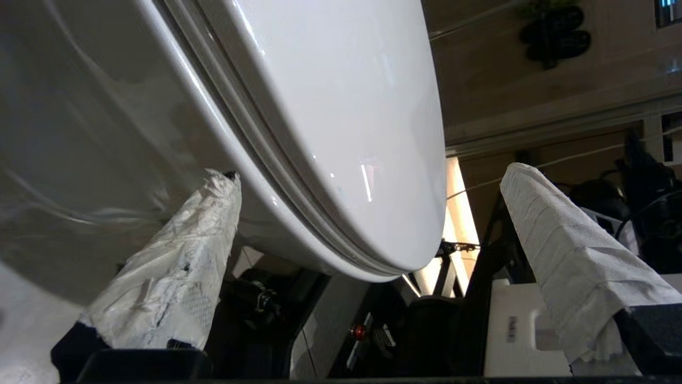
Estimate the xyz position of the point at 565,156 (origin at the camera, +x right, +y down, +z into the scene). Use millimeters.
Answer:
(731, -133, 1101)

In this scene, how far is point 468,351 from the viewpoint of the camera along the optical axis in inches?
16.57

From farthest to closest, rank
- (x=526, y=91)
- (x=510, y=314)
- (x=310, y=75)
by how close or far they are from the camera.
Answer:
1. (x=526, y=91)
2. (x=510, y=314)
3. (x=310, y=75)

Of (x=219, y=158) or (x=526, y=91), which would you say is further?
(x=526, y=91)

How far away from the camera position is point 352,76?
0.885 feet

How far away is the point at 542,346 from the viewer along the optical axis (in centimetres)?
39.5

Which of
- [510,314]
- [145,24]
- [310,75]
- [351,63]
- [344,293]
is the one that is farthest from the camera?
[344,293]

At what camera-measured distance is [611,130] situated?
1.003 m

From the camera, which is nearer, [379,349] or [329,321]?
[329,321]

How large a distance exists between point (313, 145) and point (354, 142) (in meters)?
0.057

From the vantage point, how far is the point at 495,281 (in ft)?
1.649

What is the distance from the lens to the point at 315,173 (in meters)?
0.214

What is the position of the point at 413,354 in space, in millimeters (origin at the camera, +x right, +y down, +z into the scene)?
(109, 231, 504)

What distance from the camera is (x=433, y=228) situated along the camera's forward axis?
38.9 centimetres

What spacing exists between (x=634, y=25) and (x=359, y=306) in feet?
4.586

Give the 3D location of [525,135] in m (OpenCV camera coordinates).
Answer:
(0.596, -0.197, 1.094)

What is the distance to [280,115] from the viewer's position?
19.3 cm

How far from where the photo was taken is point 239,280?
58.0 centimetres

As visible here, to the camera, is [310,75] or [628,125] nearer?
[310,75]

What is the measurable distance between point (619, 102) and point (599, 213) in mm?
581

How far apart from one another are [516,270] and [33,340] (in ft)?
2.138

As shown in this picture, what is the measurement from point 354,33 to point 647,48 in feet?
4.756

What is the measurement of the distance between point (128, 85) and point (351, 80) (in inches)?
5.98
